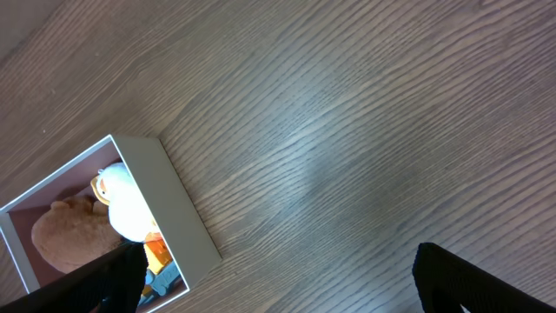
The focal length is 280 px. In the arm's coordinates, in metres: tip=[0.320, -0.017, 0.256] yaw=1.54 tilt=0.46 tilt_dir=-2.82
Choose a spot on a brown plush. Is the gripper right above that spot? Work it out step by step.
Brown plush: at (74, 236)
Going straight down, the gripper lands at: (311, 183)
Gap right in the image ≈ -0.277 m
Gap up in the image ≈ -0.064 m
Image right, in the arm's axes = (cos(yaw), sin(yaw)) = (cos(1.54), sin(1.54)) = (0.031, 1.000)
Image up, in the arm's axes = (-sin(yaw), cos(yaw)) = (-1.000, 0.031)
Move = gap right × image right + gap up × image up = -0.277 × (0.031, 1.000) + (-0.064) × (-1.000, 0.031) = (0.055, -0.279) m
Target = tip + move = (0.320, -0.017) + (0.055, -0.279) = (0.375, -0.296) m
Distance to move = √(0.055² + (-0.279)²) = 0.284 m
Lined up (within 0.02 m)? 0.284 ≥ 0.02, so no
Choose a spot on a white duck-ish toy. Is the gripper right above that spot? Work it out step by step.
White duck-ish toy: at (115, 186)
Going straight down, the gripper lands at: (311, 183)
Gap right in the image ≈ -0.232 m
Gap up in the image ≈ -0.004 m
Image right, in the arm's axes = (cos(yaw), sin(yaw)) = (cos(1.54), sin(1.54)) = (0.031, 1.000)
Image up, in the arm's axes = (-sin(yaw), cos(yaw)) = (-1.000, 0.031)
Move = gap right × image right + gap up × image up = -0.232 × (0.031, 1.000) + (-0.004) × (-1.000, 0.031) = (-0.003, -0.232) m
Target = tip + move = (0.320, -0.017) + (-0.003, -0.232) = (0.317, -0.249) m
Distance to move = √((-0.003)² + (-0.232)²) = 0.232 m
Lined up (within 0.02 m)? 0.232 ≥ 0.02, so no
